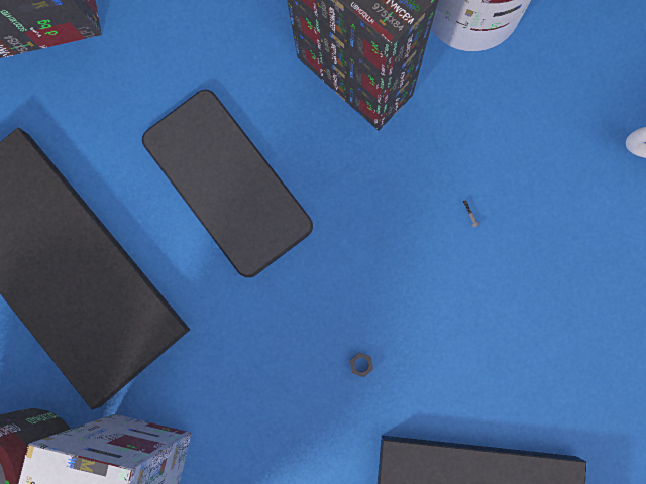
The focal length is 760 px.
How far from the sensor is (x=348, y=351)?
0.570 metres

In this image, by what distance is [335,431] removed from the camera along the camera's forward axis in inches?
22.18

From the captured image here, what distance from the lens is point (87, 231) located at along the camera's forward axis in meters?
0.565

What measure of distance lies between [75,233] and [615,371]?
0.412 m

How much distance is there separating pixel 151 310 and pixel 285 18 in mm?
251

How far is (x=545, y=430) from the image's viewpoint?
0.559 meters

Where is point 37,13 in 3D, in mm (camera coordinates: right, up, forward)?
(-208, 167, 549)

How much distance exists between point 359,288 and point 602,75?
0.247 m

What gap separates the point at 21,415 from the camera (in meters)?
0.525

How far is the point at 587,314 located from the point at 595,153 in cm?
12.1

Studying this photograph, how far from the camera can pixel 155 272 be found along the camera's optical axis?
582mm

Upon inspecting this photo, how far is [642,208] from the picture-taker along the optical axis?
576mm

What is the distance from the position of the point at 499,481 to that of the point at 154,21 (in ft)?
1.428

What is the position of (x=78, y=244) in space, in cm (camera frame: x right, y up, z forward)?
(-18.4, -0.2, 56.4)

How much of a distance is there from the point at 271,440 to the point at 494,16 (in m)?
0.343

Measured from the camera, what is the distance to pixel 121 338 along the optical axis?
555mm

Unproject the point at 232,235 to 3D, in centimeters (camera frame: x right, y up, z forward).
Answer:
(-6.9, 0.5, 57.5)

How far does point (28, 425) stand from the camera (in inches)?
20.15
